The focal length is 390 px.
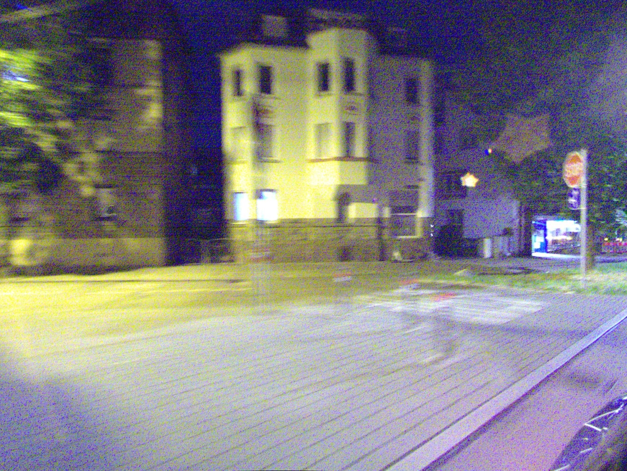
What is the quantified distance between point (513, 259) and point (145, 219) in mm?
19553

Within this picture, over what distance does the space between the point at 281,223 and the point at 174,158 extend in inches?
290

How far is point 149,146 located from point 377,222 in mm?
11758

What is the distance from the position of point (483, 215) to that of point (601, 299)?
1966cm

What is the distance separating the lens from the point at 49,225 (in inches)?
682

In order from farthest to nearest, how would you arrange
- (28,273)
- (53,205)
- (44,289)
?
(53,205) → (28,273) → (44,289)

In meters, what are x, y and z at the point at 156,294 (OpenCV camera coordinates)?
(-4.38, 1.57, 10.56)

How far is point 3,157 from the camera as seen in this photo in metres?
12.9

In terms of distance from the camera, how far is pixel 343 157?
18.5 meters

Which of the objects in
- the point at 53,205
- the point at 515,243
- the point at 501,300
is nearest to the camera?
the point at 501,300

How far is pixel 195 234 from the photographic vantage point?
1958 centimetres

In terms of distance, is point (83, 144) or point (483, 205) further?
point (483, 205)

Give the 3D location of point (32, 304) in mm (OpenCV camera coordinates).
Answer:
(-6701, 1589, 8824)

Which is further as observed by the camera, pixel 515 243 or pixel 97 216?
pixel 515 243

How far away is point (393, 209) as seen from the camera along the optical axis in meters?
21.0

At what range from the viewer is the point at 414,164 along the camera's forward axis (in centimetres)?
2085

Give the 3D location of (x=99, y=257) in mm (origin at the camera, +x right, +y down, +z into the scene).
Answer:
(-10057, 995, 17628)

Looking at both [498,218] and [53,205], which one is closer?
[53,205]

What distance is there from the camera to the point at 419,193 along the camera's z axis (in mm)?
21209

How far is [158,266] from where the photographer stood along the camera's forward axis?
57.4ft

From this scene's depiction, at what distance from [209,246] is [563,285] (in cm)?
1543

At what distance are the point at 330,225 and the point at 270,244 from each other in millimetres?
3149

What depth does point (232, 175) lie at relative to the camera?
19.1 metres
